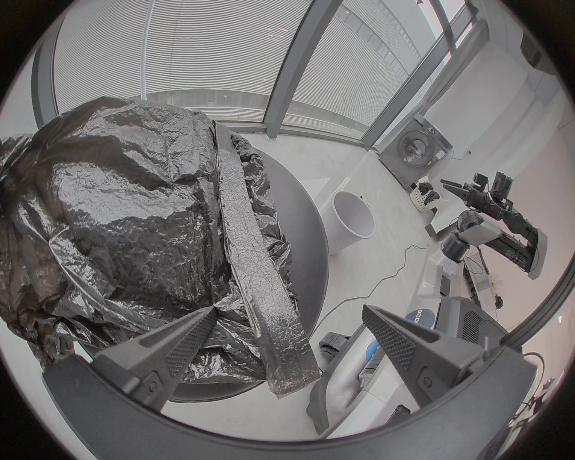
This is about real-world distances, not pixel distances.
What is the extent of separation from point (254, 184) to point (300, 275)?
0.316 feet

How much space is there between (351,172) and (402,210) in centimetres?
69.1

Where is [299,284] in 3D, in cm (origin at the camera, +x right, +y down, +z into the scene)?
(1.1, 5.0, 13.9)

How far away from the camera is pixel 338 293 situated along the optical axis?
2.134ft

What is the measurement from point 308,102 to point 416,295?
4.804ft

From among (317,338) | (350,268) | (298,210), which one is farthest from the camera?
(350,268)

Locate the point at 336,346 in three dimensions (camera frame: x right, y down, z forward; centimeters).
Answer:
(15.7, 37.3, 41.4)

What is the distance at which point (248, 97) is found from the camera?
0.838 metres

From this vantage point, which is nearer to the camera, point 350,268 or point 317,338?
point 317,338

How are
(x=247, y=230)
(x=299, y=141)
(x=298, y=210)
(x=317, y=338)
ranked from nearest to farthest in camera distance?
(x=247, y=230)
(x=298, y=210)
(x=317, y=338)
(x=299, y=141)

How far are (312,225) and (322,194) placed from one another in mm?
829

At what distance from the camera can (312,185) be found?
0.957 meters

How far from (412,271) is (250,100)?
1.727 metres

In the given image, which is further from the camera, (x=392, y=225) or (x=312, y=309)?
(x=392, y=225)

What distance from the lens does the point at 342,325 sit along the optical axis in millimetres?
590

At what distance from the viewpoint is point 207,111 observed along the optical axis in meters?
0.809

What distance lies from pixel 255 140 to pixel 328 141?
33.21 inches

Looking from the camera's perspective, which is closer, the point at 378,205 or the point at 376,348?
the point at 376,348

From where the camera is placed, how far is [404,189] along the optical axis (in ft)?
5.643

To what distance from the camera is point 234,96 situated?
0.797m

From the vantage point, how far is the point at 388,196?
4.497 feet

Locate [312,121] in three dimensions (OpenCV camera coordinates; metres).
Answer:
(0.240, -1.040, 1.276)

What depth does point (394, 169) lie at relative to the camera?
168.6cm
